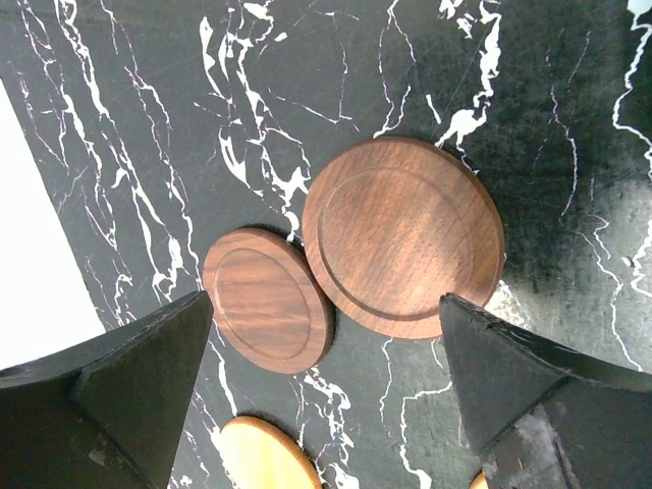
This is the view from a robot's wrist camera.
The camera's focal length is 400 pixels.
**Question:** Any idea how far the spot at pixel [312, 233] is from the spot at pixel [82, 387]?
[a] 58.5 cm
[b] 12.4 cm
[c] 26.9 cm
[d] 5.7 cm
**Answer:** [b]

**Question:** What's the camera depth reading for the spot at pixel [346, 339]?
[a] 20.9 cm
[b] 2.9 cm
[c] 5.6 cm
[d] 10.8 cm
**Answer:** [a]

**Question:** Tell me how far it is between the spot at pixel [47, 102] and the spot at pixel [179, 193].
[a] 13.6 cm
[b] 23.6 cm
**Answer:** [a]

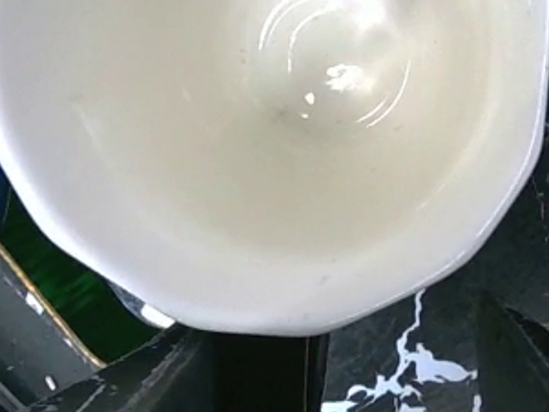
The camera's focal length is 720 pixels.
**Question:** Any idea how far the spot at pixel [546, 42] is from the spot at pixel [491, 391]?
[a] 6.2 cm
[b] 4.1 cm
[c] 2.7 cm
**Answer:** [a]

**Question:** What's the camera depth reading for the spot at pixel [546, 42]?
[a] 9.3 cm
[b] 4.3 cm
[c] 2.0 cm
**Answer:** [a]

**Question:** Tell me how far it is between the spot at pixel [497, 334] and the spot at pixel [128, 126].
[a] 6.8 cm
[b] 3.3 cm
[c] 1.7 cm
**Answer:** [a]

